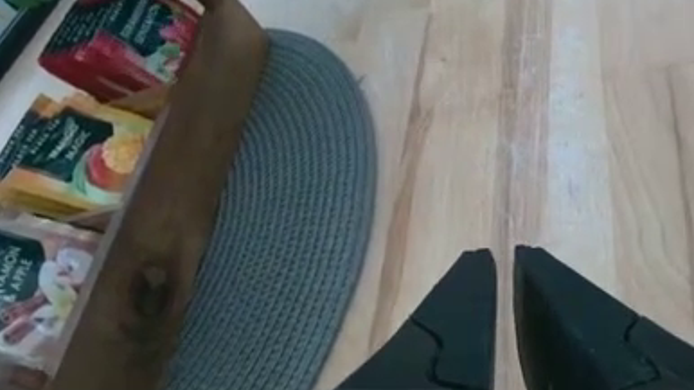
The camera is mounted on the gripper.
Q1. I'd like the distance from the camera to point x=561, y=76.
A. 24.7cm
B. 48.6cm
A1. A. 24.7cm

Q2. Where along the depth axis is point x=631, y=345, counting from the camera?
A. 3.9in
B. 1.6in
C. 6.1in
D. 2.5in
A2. D. 2.5in

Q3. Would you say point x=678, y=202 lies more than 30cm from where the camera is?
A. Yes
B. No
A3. B. No

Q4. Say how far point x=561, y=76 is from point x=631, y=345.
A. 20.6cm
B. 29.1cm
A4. A. 20.6cm

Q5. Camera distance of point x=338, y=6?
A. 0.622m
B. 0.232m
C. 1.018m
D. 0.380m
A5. D. 0.380m

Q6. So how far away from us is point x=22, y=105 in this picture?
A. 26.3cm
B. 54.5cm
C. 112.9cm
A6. B. 54.5cm

